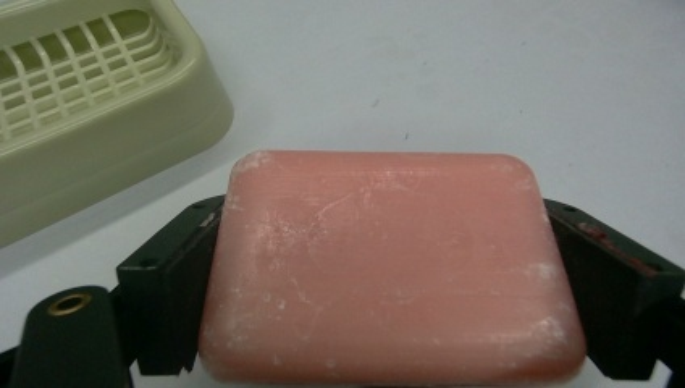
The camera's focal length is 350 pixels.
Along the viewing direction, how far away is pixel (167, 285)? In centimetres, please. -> 6.1 centimetres.
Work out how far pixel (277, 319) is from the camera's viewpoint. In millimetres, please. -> 63 millimetres.
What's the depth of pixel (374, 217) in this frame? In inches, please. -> 2.9 inches.
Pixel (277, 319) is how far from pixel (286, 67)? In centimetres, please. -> 13.3 centimetres.
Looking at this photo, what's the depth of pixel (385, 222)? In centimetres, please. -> 7.3 centimetres.
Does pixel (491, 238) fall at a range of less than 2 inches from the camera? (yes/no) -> No.
